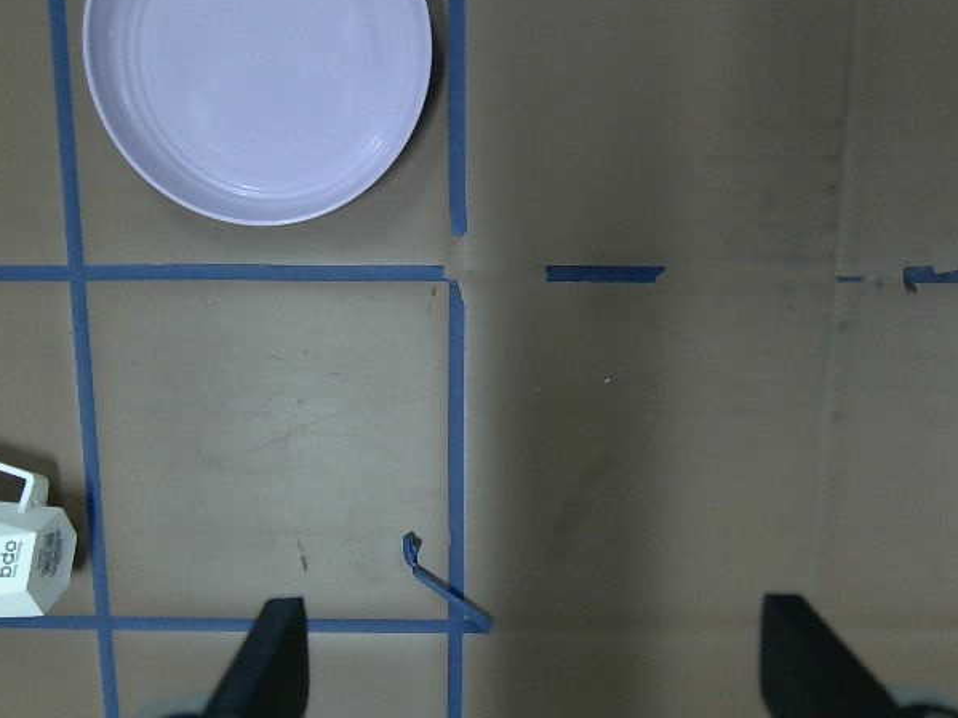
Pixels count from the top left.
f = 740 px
Must the end effector translate rightward to align with the white cup at pixel (13, 566)? Reply YES or NO. NO
how far till the fingertips are even with the white cup at pixel (13, 566)
Answer in a sentence. The white cup at pixel (13, 566) lies ahead of the gripper tips, along the gripper axis, by 26.4 centimeters.
